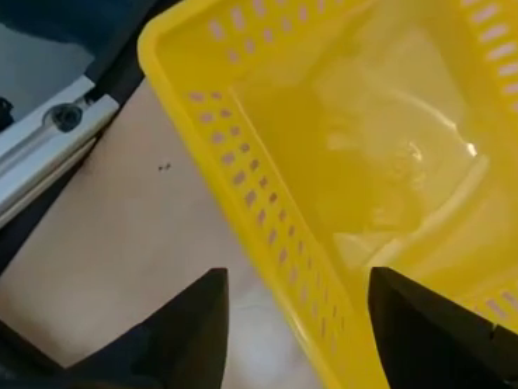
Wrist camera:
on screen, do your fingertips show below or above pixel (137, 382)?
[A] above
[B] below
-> [A] above
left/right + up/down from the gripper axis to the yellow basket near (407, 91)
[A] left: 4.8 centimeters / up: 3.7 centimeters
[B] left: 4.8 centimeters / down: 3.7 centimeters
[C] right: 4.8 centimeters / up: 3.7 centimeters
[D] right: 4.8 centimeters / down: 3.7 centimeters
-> [C] right: 4.8 centimeters / up: 3.7 centimeters
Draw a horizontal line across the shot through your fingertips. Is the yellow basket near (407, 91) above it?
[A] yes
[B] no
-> [A] yes
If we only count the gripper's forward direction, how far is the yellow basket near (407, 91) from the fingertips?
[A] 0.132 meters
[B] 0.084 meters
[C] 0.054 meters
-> [B] 0.084 meters
